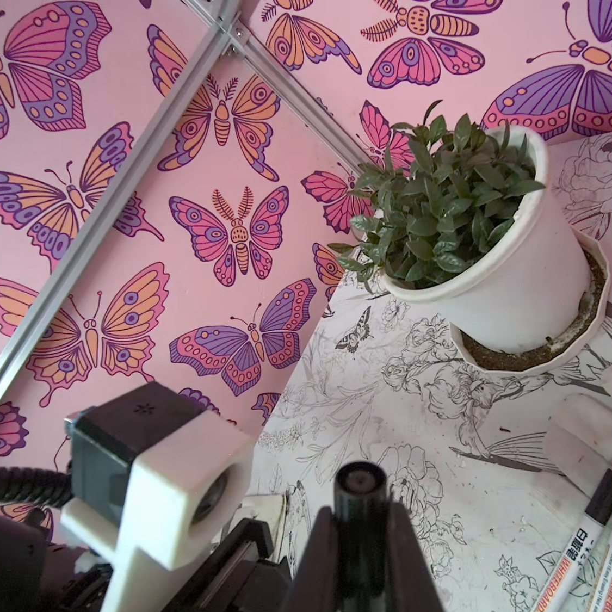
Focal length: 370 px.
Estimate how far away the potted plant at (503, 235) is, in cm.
32.5
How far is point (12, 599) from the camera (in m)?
0.137
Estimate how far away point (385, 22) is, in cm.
46.8
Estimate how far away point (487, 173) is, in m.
0.272
